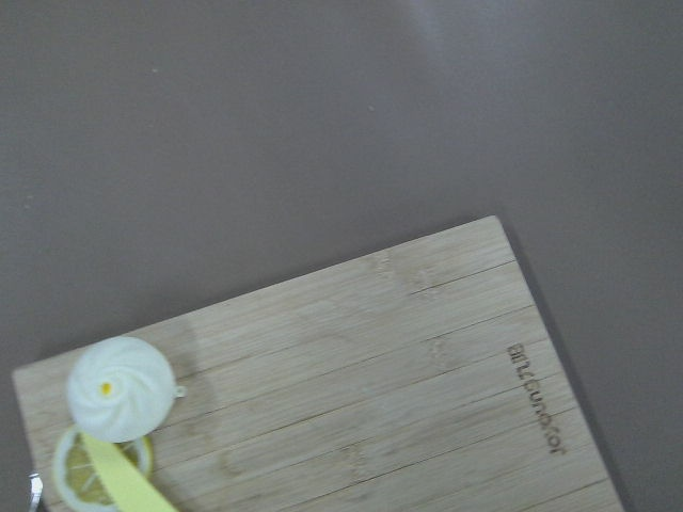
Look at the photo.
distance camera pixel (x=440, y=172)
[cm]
35.3
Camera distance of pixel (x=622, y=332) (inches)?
13.0
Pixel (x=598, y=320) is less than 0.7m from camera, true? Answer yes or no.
yes
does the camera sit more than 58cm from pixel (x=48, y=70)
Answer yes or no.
no
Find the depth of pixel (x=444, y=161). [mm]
354
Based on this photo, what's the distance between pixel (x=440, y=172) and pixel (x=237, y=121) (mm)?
151
